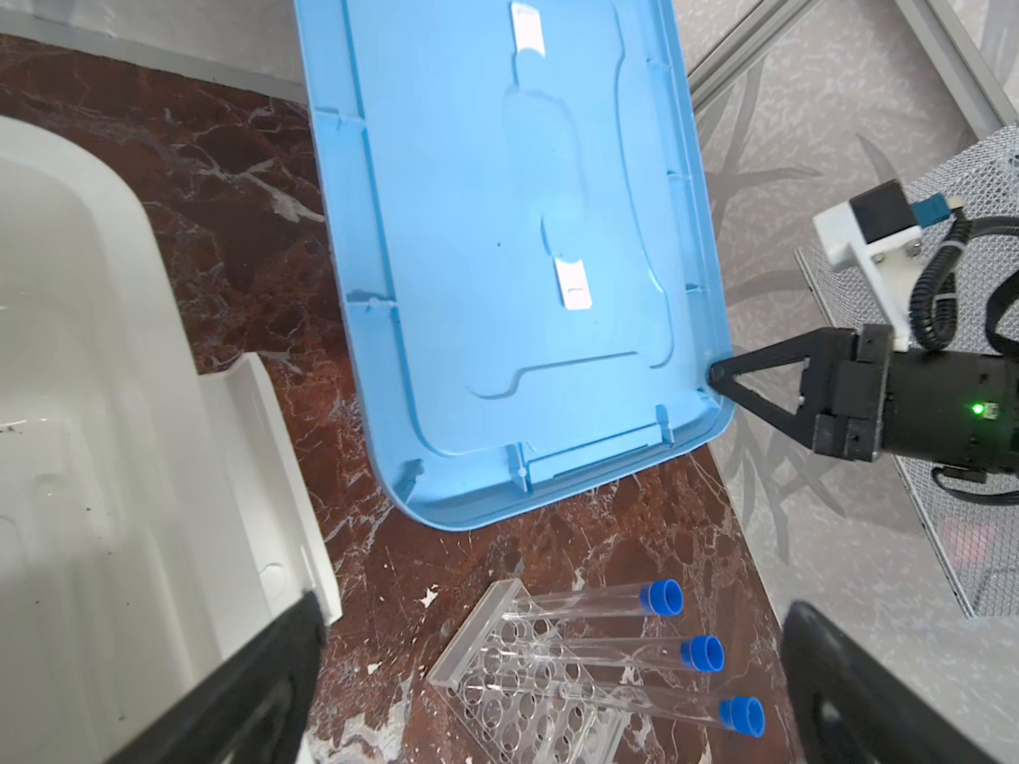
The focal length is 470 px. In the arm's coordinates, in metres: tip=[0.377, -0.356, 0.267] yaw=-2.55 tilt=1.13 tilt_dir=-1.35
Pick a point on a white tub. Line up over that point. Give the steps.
White tub: at (101, 533)
Going straight down, the gripper lands at: (270, 653)
Error right in the image ≈ -0.091 m
Error up in the image ≈ 0.049 m
Image right, in the arm's axes = (cos(yaw), sin(yaw)) = (cos(-2.55), sin(-2.55)) = (-0.830, -0.558)
Image up, in the arm's axes = (-sin(yaw), cos(yaw)) = (0.558, -0.830)
Move = error right × image right + error up × image up = -0.091 × (-0.830, -0.558) + 0.049 × (0.558, -0.830) = (0.103, 0.010) m
New position = tip + move = (0.377, -0.356) + (0.103, 0.010) = (0.480, -0.346) m
Length of the move = √(0.103² + 0.010²) = 0.103 m
Already lined up (within 0.02 m)? 0.103 ≥ 0.02, so no
